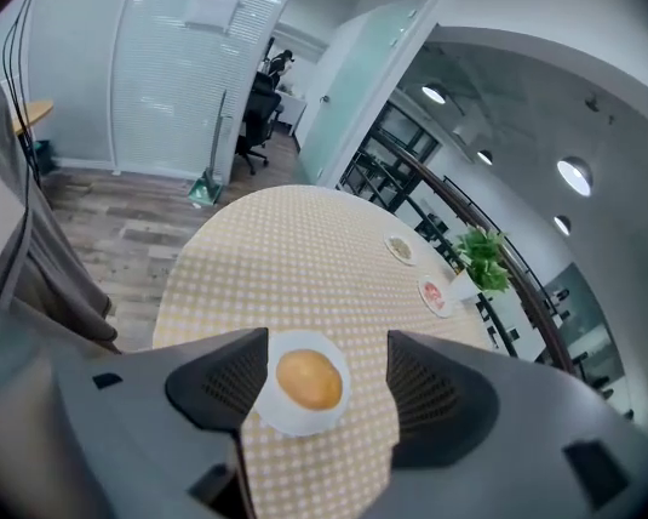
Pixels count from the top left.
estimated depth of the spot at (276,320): 28.9 cm.
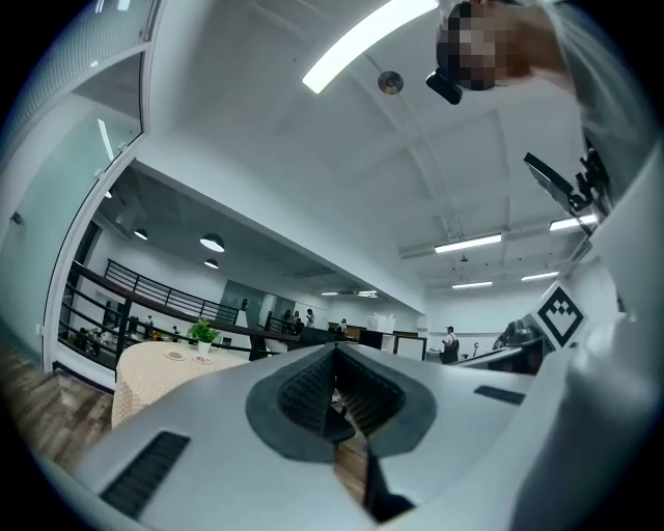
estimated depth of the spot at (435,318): 519.0 cm.
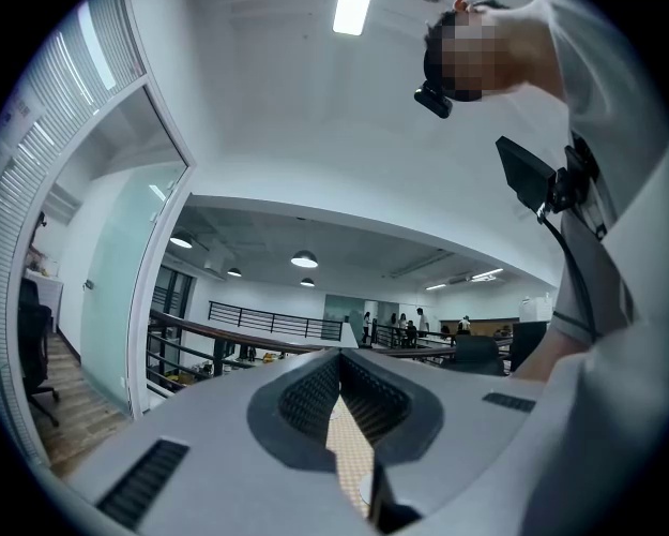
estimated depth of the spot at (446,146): 182.8 cm.
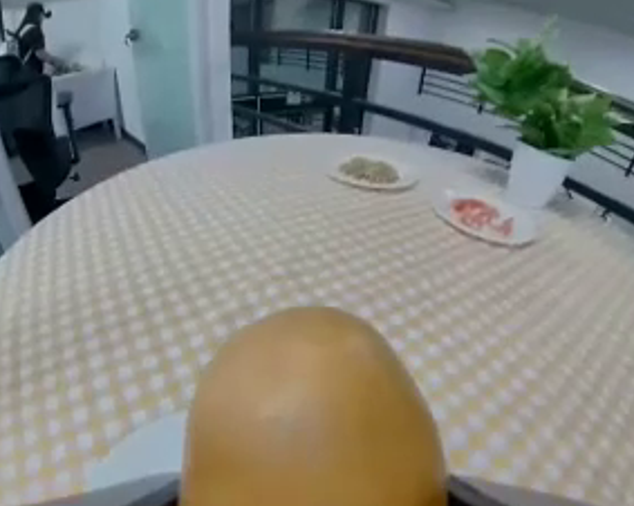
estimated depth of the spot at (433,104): 671.5 cm.
